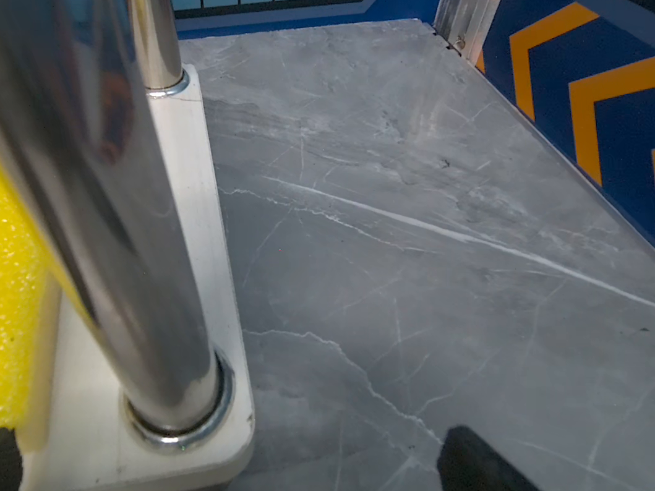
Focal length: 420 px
What is the distance between the camera and the point at 627,126? Answer in a sentence.
From the lens, the point at 627,126 is about 34.7cm away.
Out of the point at 504,212 and the point at 569,338, which is closer in? Answer in a sentence.
In this photo, of the point at 504,212 and the point at 569,338, the one closer to the camera is the point at 569,338.
Of the point at 47,485 and the point at 650,357, which has the smaller depth? Answer in a sentence.
Of the point at 47,485 and the point at 650,357, nearest the camera position is the point at 47,485.
Which is the far one, the point at 493,327 or the point at 6,279? Answer in a sentence.
Between the point at 493,327 and the point at 6,279, the object deeper in the scene is the point at 493,327.
what's the real distance the point at 47,485 to the point at 650,357
Answer in a sentence.
The actual distance between the point at 47,485 and the point at 650,357 is close to 24.5cm.
Can you estimate how far the point at 569,338 is from the point at 493,327? Answer in a sentence.
The distance separating the point at 493,327 and the point at 569,338 is roughly 3.2cm.
